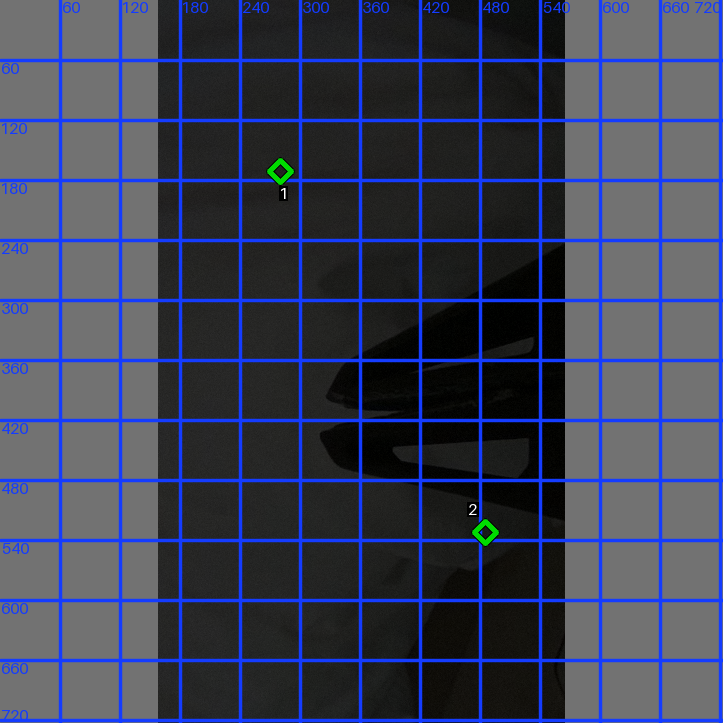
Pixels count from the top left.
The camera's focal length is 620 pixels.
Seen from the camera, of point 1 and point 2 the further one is point 2.
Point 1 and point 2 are 28.4 cm apart.
